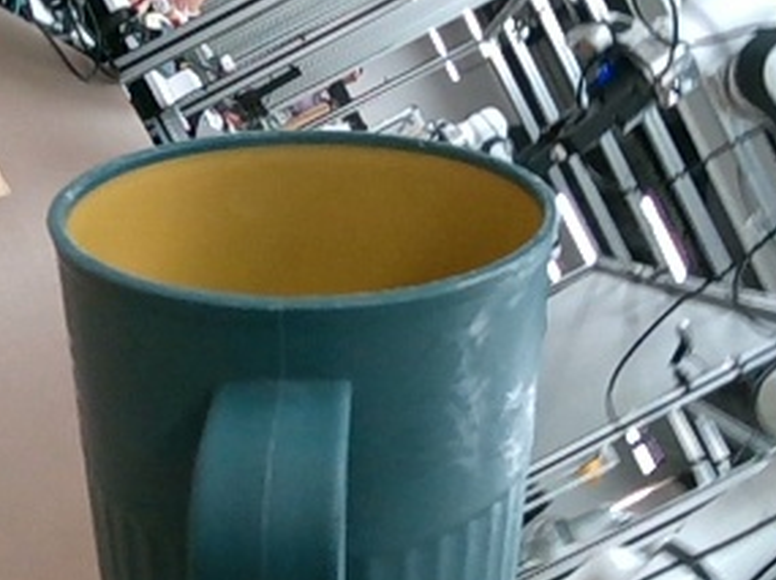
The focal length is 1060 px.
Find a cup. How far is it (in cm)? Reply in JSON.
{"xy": [303, 314], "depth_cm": 13.8}
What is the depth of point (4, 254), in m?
0.87
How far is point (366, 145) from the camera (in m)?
0.21
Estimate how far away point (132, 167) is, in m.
0.19
